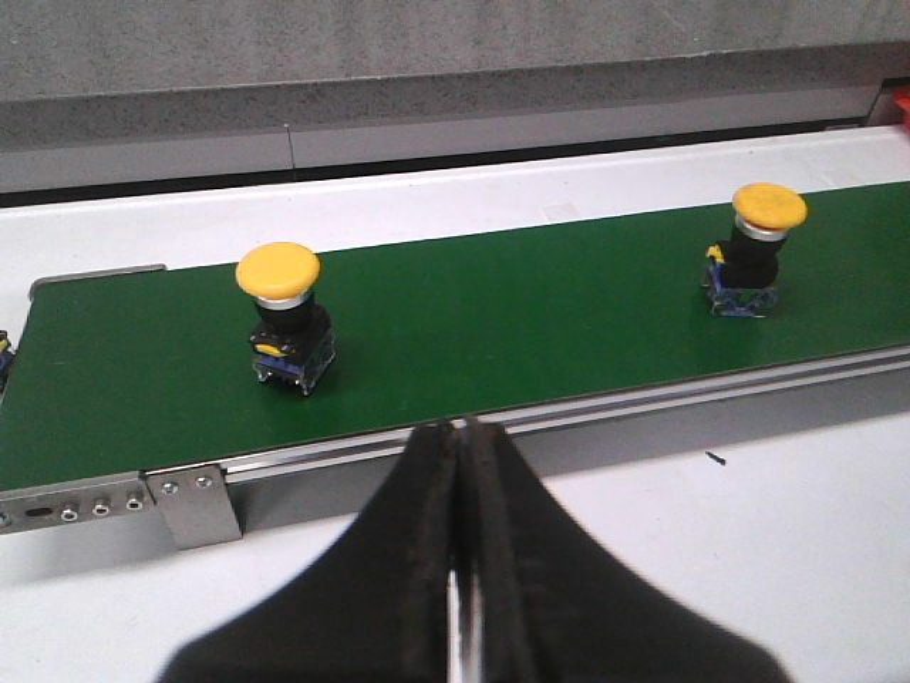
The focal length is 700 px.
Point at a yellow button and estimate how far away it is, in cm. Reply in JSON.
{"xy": [276, 271], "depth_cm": 33.8}
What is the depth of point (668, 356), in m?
0.395
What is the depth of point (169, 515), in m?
0.356
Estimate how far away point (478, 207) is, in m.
0.619
